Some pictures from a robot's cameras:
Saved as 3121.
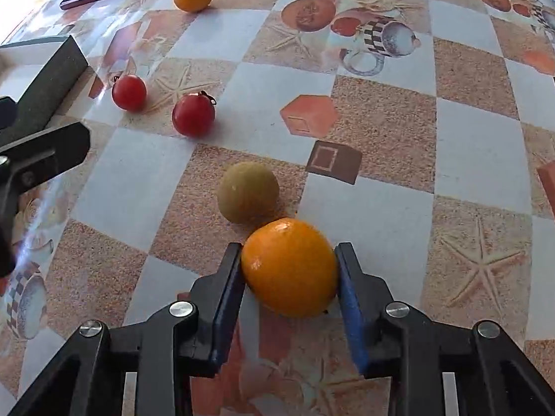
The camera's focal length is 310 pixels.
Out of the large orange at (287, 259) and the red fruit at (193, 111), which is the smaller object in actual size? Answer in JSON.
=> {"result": "red fruit"}
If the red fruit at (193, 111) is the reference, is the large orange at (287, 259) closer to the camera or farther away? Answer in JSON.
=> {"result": "closer"}
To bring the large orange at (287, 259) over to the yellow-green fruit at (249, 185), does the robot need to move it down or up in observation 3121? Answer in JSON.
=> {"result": "up"}
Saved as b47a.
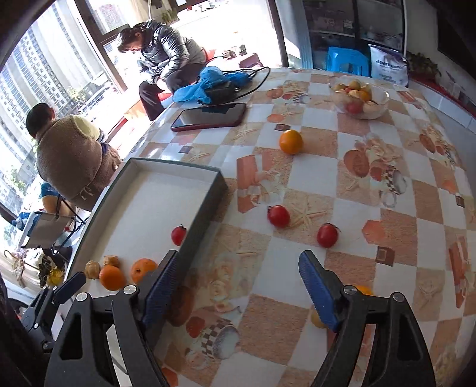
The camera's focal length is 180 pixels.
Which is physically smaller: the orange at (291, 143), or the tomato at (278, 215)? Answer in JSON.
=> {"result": "tomato"}
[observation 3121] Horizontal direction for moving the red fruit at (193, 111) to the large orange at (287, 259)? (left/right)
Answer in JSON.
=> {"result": "right"}
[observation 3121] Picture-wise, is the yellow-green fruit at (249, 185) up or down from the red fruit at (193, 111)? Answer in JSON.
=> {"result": "down"}
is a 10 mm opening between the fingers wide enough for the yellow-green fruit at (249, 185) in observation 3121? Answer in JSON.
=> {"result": false}
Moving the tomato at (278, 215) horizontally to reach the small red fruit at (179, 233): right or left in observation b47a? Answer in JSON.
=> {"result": "left"}
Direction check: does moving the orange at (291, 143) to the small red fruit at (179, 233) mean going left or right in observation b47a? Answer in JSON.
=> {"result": "left"}
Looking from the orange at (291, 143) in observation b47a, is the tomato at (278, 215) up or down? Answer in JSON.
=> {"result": "down"}
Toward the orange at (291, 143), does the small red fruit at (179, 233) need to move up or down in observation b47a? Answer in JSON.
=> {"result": "up"}
